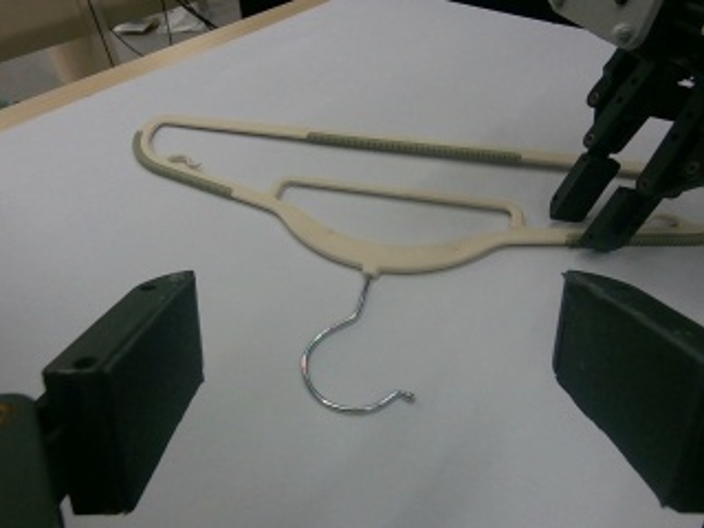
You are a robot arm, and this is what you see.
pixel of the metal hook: column 306, row 372
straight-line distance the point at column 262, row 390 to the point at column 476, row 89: 31.5 centimeters.
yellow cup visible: No.
